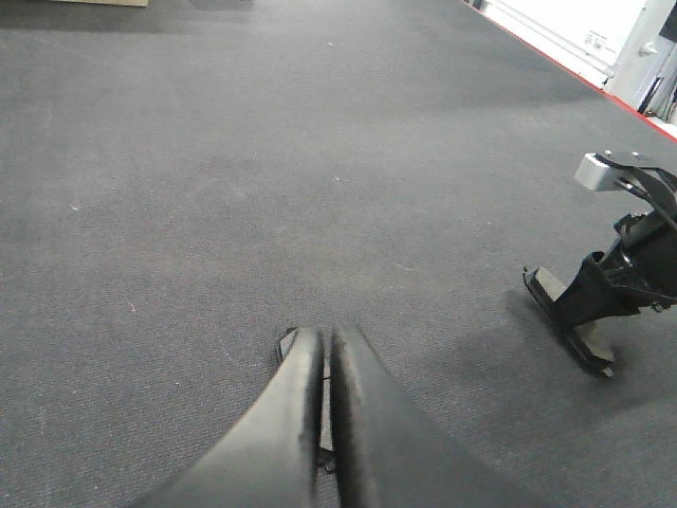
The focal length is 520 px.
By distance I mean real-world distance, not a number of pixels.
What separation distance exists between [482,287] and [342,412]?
1.449 ft

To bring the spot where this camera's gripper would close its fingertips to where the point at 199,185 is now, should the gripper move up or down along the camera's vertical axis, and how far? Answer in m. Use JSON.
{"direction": "up", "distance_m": 0.073}

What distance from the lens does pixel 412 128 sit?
28.98 inches

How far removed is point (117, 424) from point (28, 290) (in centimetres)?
13.0

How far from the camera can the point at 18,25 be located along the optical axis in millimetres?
774

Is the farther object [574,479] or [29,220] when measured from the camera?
[29,220]

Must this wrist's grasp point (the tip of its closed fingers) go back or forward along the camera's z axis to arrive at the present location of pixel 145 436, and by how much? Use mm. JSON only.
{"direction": "forward", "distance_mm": 195}

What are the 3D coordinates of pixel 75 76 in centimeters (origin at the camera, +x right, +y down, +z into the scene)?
(-29.7, -18.3, 62.8)

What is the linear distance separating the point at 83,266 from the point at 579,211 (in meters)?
0.553

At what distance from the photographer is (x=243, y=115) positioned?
0.683 m

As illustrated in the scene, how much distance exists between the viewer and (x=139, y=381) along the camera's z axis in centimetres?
34.1

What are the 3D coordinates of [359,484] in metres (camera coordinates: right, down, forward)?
(0.004, 0.032, 0.066)

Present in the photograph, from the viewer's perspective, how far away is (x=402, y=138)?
27.90 inches

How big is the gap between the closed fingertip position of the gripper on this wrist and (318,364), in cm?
2.4

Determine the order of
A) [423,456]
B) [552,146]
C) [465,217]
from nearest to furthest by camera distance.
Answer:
[423,456] < [465,217] < [552,146]

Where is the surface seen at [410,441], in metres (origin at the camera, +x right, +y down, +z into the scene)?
(0.012, 0.029, 0.072)

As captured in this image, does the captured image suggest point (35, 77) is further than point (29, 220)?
Yes

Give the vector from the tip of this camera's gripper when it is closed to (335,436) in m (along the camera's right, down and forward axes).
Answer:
(0.002, 0.006, -0.029)

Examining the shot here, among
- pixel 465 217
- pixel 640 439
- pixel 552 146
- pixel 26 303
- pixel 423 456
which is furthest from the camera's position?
pixel 552 146

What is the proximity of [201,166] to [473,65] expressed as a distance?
643 millimetres

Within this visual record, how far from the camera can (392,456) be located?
0.223 feet

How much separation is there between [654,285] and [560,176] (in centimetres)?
35.1

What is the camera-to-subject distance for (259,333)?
428 mm

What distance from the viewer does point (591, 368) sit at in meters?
0.450

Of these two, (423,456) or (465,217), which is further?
(465,217)

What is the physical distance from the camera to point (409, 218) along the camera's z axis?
57.1 centimetres

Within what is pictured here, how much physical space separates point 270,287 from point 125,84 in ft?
1.105
